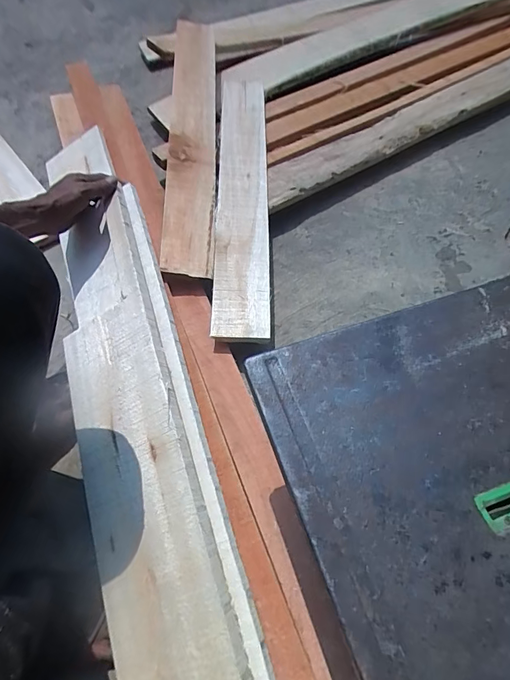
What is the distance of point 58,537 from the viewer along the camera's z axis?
56.3 centimetres

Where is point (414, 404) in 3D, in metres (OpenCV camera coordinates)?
(0.162, 0.066, 0.402)

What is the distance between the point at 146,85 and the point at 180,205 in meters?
0.524

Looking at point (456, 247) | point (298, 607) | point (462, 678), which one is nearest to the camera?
point (462, 678)

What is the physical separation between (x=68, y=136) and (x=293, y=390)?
878mm

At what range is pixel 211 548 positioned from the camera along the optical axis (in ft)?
1.374

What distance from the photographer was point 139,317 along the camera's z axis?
1.728 feet

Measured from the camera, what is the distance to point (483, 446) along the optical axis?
381 mm

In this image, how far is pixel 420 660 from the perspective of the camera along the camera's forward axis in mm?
302

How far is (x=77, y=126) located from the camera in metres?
0.894

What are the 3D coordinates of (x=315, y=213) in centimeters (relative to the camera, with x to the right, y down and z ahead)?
(12.8, -26.8, 83.8)

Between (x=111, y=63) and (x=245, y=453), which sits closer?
(x=245, y=453)

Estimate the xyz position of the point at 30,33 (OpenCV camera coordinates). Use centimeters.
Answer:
(-65.5, -89.5, 115.4)

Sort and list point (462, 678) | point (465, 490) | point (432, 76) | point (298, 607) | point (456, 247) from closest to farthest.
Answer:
point (462, 678)
point (465, 490)
point (298, 607)
point (456, 247)
point (432, 76)

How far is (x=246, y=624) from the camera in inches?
16.55

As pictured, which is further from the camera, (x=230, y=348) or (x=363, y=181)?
(x=363, y=181)

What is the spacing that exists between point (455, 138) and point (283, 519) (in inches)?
36.09

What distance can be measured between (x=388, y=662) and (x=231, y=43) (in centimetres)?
126.8

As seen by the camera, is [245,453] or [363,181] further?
[363,181]

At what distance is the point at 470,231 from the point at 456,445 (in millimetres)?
597

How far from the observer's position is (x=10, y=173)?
1.171 m

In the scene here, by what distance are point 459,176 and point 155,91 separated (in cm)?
75.1

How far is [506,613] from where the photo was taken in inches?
12.46
